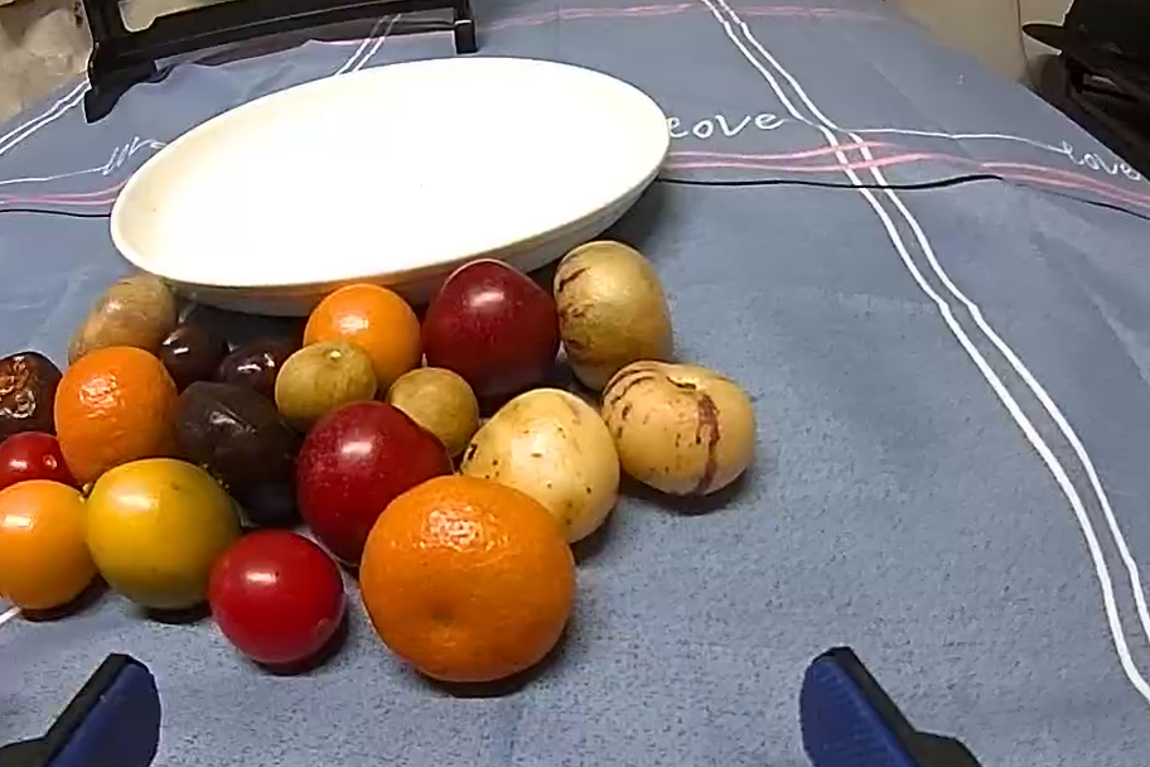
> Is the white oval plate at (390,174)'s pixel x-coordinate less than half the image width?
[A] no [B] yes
B
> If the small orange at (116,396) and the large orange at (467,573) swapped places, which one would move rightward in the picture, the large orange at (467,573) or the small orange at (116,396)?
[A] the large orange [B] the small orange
B
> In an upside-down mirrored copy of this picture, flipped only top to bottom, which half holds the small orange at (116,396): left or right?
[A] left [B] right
A
